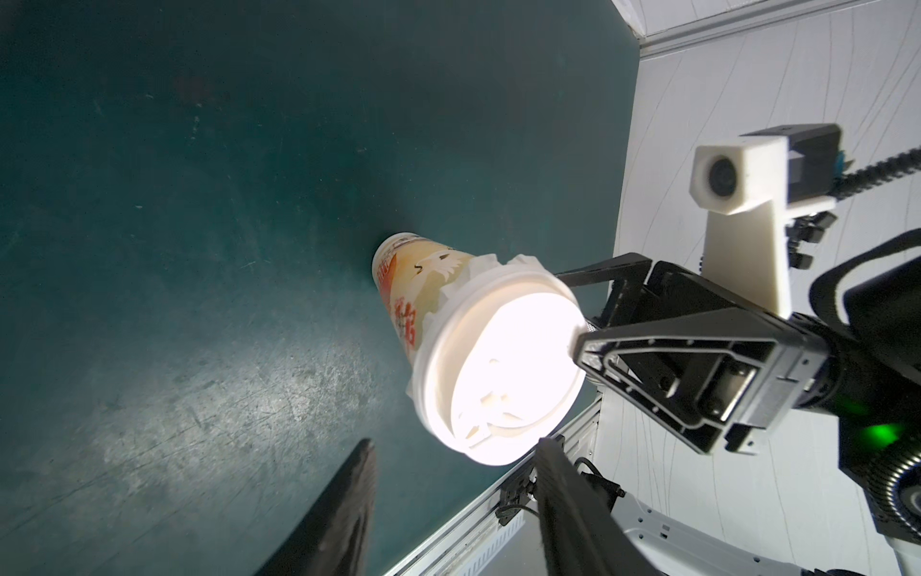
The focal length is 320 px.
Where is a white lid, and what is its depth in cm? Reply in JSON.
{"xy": [497, 377], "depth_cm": 13.9}
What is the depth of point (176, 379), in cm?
19.7
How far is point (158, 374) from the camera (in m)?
0.19
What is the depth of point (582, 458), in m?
0.70
